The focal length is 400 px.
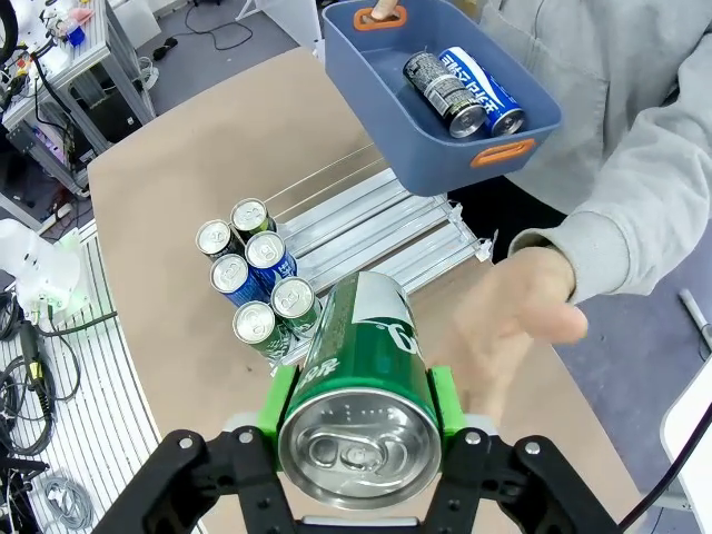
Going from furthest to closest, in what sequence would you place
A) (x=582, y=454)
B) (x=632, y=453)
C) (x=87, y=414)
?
(x=632, y=453)
(x=87, y=414)
(x=582, y=454)

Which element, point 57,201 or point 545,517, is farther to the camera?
point 57,201

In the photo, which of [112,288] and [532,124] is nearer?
[532,124]

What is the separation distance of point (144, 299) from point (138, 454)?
32.2 cm

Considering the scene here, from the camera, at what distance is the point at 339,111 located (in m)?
0.751

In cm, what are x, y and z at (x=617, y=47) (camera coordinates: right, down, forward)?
(29.5, -25.8, 32.5)

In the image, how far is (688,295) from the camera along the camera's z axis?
138.3cm

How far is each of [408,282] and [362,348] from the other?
489 mm

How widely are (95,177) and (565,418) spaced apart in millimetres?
1033

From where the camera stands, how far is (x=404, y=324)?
0.514 ft

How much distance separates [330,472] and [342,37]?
1.364 feet

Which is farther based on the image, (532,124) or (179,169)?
(179,169)

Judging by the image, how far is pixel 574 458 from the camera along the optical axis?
0.495 metres

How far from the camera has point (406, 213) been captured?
0.651 meters

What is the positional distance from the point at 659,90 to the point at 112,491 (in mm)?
1119

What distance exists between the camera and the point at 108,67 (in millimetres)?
1306

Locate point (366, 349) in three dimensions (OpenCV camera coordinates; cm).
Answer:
(0.4, 2.3, 12.4)

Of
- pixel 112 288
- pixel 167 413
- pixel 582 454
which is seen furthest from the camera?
pixel 112 288

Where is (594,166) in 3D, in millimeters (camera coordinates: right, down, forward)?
(328, -152, 466)

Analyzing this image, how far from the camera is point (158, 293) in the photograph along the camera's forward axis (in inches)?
25.20

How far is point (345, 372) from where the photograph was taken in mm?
111

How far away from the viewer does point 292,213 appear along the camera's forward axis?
673 millimetres

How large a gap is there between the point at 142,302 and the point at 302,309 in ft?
1.167
